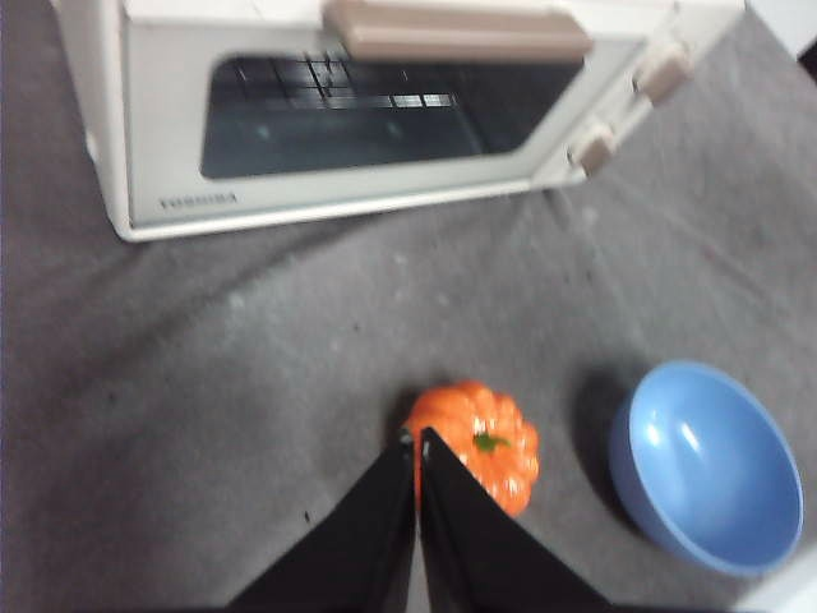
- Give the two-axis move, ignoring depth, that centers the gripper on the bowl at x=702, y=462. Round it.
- Right: 21 cm, down: 19 cm.
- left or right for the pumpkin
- Right.
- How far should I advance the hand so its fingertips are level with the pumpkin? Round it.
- About 19 cm.
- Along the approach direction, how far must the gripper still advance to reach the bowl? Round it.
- About 26 cm.
